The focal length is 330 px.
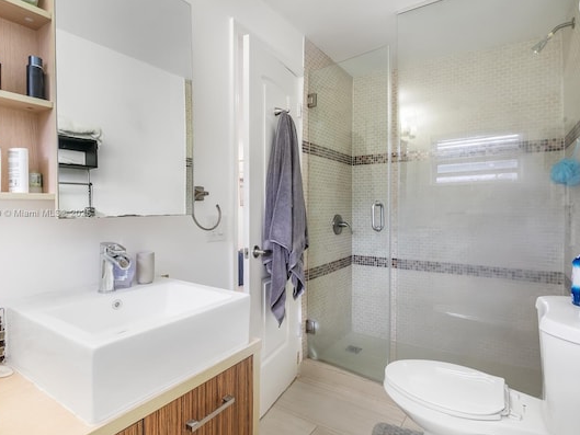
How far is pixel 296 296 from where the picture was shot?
6.72ft

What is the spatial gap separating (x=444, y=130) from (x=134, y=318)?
2086mm

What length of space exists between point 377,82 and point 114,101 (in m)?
1.87

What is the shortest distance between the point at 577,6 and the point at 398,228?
1.56m

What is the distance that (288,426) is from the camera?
1.78 meters

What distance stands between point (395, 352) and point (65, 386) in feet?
7.20

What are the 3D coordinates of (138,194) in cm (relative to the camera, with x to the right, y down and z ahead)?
(-57, -9, 124)

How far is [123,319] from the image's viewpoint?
1.11 m

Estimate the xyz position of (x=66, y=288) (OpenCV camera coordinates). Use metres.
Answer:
(-0.73, 0.23, 1.10)

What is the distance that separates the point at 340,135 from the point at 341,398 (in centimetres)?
187

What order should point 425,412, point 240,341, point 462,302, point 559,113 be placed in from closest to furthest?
point 240,341 → point 425,412 → point 559,113 → point 462,302

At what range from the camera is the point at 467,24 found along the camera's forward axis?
1.98m

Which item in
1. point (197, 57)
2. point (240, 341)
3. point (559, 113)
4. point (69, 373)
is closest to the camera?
point (69, 373)

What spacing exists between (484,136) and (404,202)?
65 cm

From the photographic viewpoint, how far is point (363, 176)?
265cm

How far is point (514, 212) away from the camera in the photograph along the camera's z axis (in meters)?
1.96

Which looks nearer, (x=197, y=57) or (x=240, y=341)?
(x=240, y=341)

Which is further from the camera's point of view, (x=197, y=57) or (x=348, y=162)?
(x=348, y=162)

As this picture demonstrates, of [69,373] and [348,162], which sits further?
[348,162]

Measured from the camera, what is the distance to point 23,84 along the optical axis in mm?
991

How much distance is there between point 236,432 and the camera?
101 centimetres

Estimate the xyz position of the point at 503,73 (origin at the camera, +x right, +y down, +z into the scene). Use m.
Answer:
(1.33, -0.90, 1.97)

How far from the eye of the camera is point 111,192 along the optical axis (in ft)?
3.80
